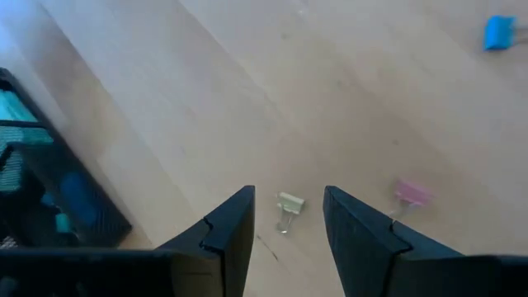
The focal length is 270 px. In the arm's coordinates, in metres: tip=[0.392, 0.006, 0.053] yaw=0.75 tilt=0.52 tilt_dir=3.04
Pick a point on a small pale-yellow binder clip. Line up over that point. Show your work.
Small pale-yellow binder clip: pixel (288, 205)
Going straight down, the gripper lands at: (316, 186)
Gap right in the picture ≈ -0.019 m
Gap up in the picture ≈ -0.013 m
Picture right, in the arm's axes = (cos(yaw), sin(yaw)) = (cos(0.75), sin(0.75)) = (0.732, 0.682)
Picture up, in the arm's axes = (-sin(yaw), cos(yaw)) = (-0.682, 0.732)
Move = gap right · picture right + gap up · picture up = -0.019 · (0.732, 0.682) + (-0.013) · (-0.682, 0.732) = (-0.005, -0.022) m
Target = tip + move = (0.392, 0.006) + (-0.005, -0.022) = (0.387, -0.016) m
Length of the move = √((-0.005)² + (-0.022)²) = 0.023 m
Lined up already (within 0.02 m)? 0.023 ≥ 0.02, so no
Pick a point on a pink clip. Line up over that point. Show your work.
Pink clip: pixel (410, 194)
Going straight down, the gripper lands at: (316, 186)
Gap right in the picture ≈ 0.051 m
Gap up in the picture ≈ -0.004 m
Picture right, in the arm's axes = (cos(yaw), sin(yaw)) = (cos(0.75), sin(0.75)) = (0.732, 0.682)
Picture up, in the arm's axes = (-sin(yaw), cos(yaw)) = (-0.682, 0.732)
Move = gap right · picture right + gap up · picture up = 0.051 · (0.732, 0.682) + (-0.004) · (-0.682, 0.732) = (0.040, 0.032) m
Target = tip + move = (0.392, 0.006) + (0.040, 0.032) = (0.432, 0.038) m
Length of the move = √(0.040² + 0.032²) = 0.051 m
Lined up already (within 0.02 m)? 0.051 ≥ 0.02, so no
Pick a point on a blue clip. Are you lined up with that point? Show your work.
Blue clip: pixel (497, 33)
Going straight down, the gripper lands at: (316, 186)
Gap right in the picture ≈ 0.091 m
Gap up in the picture ≈ 0.078 m
Picture right, in the arm's axes = (cos(yaw), sin(yaw)) = (cos(0.75), sin(0.75)) = (0.732, 0.682)
Picture up, in the arm's axes = (-sin(yaw), cos(yaw)) = (-0.682, 0.732)
Move = gap right · picture right + gap up · picture up = 0.091 · (0.732, 0.682) + 0.078 · (-0.682, 0.732) = (0.013, 0.119) m
Target = tip + move = (0.392, 0.006) + (0.013, 0.119) = (0.405, 0.125) m
Length of the move = √(0.013² + 0.119²) = 0.120 m
Lined up (within 0.02 m)? 0.120 ≥ 0.02, so no
